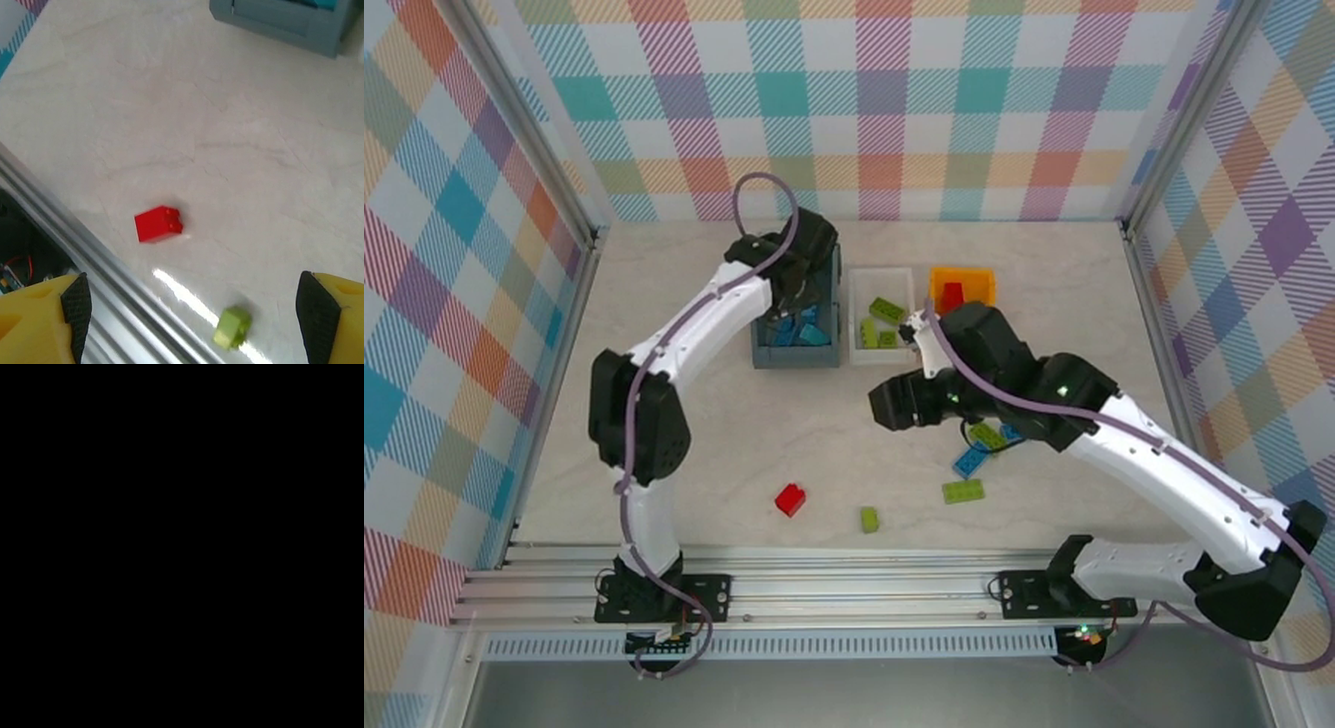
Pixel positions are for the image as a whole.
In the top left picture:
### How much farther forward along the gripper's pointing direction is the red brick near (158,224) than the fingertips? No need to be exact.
~233 millimetres

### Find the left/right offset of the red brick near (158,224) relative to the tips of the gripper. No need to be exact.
Left 34 millimetres

